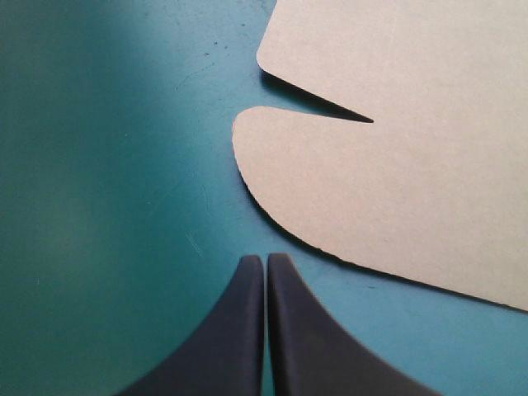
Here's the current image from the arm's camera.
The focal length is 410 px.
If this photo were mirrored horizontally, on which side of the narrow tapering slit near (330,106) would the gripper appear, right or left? Right
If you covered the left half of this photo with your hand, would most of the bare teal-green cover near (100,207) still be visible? No
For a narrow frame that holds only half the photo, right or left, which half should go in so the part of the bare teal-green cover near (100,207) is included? Left
